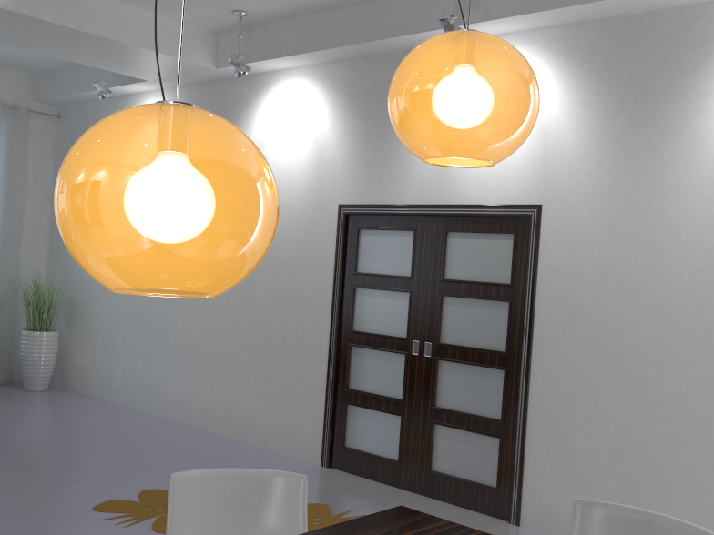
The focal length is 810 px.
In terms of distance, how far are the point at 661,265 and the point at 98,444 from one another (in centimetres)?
450

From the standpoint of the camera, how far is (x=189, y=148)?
1171 mm

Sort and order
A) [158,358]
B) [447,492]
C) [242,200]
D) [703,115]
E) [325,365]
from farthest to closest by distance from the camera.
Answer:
[158,358] > [325,365] > [447,492] > [703,115] > [242,200]

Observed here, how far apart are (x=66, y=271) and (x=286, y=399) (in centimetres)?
378

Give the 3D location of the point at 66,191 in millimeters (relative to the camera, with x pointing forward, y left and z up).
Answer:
(1191, 432, 113)

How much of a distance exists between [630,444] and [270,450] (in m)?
3.09

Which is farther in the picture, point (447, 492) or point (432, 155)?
point (447, 492)

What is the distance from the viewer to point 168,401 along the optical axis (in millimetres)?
7681

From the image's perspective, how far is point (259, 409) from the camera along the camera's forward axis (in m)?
6.84

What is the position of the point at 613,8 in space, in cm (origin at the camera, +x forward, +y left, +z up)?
(477, -150, 152)

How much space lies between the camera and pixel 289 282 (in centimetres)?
667

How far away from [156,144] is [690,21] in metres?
4.26

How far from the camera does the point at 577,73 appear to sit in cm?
505

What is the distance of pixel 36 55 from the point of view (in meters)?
8.13

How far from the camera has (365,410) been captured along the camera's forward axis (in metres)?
6.12

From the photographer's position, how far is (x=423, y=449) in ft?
18.8

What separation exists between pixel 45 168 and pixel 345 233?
4.70 metres

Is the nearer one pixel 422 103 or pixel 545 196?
pixel 422 103

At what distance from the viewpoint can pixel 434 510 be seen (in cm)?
538

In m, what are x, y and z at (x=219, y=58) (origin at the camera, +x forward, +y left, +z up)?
(6.92, 1.18, 1.80)

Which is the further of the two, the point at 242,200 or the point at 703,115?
the point at 703,115

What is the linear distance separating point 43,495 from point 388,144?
3.38 metres

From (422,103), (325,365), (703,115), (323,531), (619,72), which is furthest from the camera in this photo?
(325,365)
